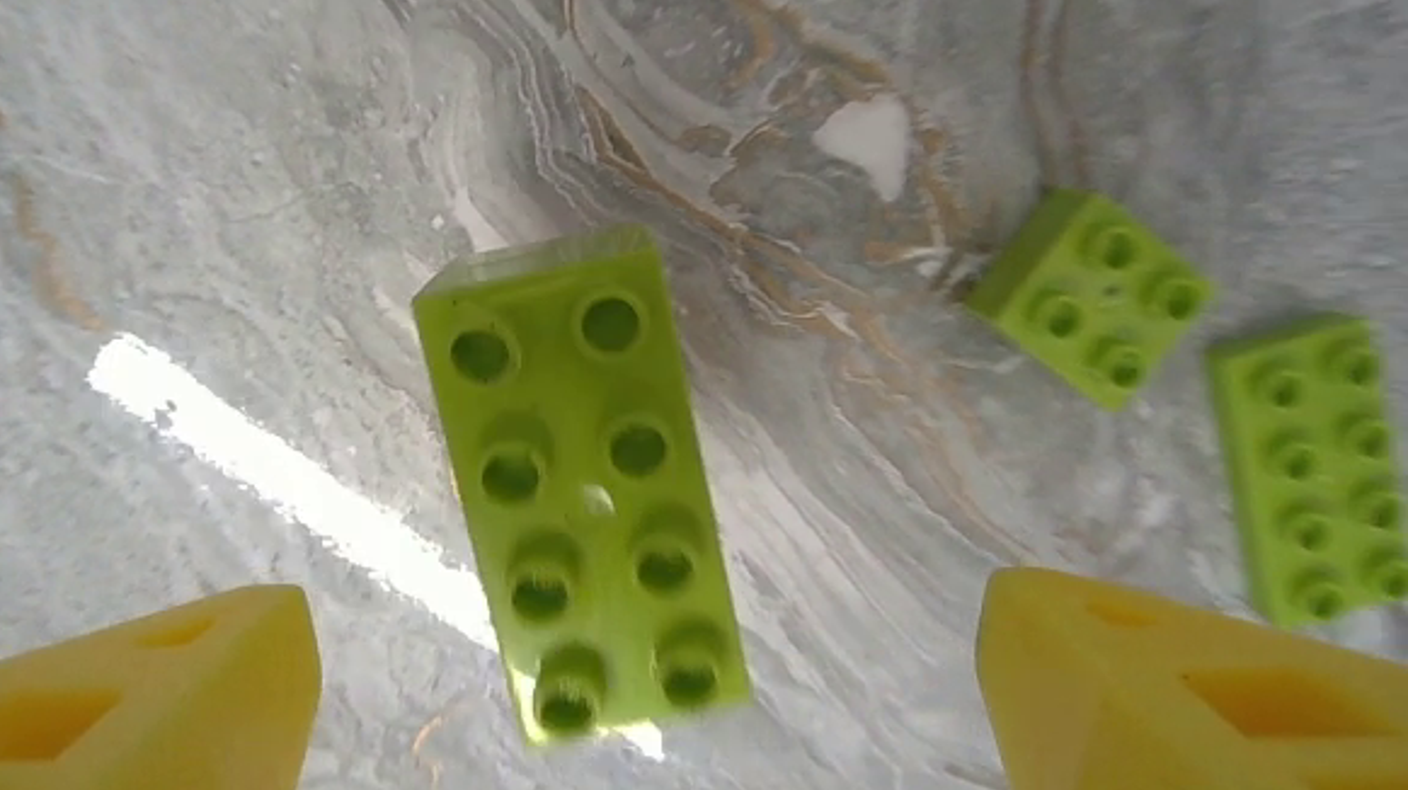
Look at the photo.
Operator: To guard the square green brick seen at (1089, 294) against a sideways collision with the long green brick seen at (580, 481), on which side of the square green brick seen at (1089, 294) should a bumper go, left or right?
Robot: Left.
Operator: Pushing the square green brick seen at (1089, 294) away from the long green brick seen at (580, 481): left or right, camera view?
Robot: Right.
